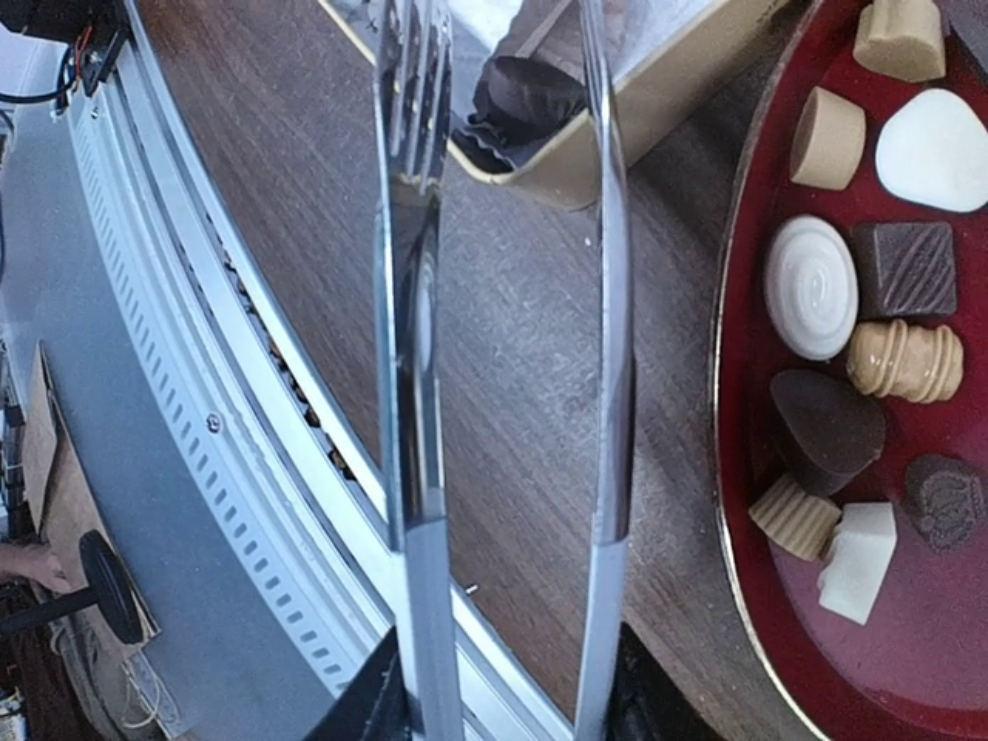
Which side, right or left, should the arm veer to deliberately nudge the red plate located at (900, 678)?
Right.
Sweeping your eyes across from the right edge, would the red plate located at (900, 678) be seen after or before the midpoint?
Before.
